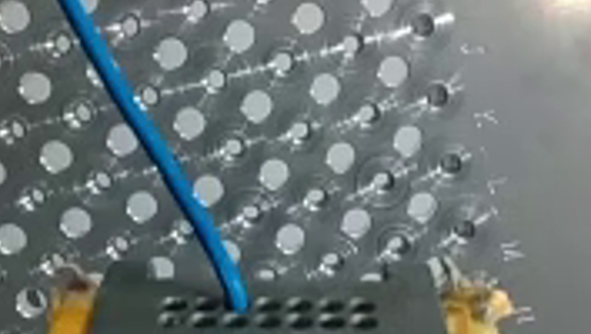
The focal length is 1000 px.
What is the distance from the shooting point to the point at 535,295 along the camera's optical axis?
331 millimetres

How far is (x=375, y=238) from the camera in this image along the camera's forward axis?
327mm

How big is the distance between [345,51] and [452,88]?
0.117ft

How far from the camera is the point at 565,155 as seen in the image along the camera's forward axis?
32.5 cm

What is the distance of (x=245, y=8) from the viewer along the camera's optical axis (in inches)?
12.48

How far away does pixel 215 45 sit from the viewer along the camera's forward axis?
1.044ft

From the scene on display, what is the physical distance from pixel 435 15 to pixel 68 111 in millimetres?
117

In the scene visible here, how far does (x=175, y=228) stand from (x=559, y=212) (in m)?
0.124

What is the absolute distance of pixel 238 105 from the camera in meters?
0.321

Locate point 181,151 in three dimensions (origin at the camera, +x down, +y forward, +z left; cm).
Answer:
(-0.5, 32.0, 3.6)

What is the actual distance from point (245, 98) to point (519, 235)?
0.099 meters

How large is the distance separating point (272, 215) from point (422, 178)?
50 mm

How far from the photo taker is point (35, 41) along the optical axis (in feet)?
1.013

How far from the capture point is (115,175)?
0.319m

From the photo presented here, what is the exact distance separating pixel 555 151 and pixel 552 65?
27 millimetres

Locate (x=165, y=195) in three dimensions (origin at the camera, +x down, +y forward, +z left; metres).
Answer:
(0.008, 0.302, 0.039)

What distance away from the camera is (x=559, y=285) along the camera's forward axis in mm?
331

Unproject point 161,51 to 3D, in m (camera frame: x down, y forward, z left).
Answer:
(-0.036, 0.318, 0.042)
